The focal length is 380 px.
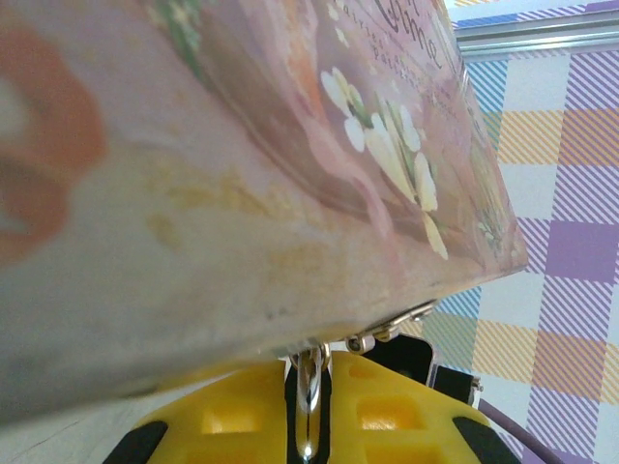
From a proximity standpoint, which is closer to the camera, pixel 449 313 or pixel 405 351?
pixel 405 351

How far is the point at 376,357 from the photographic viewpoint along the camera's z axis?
19.8cm

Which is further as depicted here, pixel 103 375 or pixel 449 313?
pixel 449 313

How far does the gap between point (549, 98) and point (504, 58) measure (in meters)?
0.102

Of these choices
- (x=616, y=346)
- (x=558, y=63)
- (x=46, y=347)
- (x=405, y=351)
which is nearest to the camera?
(x=46, y=347)

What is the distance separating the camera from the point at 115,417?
0.653 ft

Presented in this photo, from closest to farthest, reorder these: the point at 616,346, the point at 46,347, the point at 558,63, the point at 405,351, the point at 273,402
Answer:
the point at 46,347, the point at 273,402, the point at 405,351, the point at 616,346, the point at 558,63

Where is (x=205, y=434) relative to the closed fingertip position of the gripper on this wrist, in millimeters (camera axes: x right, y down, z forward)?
(-16, -4, -34)

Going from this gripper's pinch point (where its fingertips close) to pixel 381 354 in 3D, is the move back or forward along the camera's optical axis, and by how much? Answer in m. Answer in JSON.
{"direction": "forward", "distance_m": 0.105}

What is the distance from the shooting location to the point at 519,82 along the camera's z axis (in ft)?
2.070

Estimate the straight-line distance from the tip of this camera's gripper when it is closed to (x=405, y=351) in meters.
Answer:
0.116

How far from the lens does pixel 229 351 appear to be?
0.052 m

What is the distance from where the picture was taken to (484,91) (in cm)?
65.5

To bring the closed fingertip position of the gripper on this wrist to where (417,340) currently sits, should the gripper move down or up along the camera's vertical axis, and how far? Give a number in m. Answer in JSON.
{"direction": "down", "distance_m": 0.020}

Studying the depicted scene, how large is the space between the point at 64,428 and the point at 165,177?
18.3 centimetres

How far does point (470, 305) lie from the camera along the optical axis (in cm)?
64.1

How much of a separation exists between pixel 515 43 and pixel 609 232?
0.334 meters

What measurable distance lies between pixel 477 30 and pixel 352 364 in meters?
0.719

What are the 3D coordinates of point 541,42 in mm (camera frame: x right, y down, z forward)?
(379, -305, 600)

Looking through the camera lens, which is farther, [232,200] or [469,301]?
[469,301]

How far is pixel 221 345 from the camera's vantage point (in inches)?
2.01

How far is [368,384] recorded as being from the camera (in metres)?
0.075

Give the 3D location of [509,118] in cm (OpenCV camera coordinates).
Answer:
(34.6, -19.4, 63.4)

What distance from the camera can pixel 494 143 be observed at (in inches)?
25.26

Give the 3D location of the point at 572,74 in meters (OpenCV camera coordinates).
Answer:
(0.427, -0.253, 0.599)

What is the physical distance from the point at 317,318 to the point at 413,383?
0.087 ft

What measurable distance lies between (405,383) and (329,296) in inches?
1.02
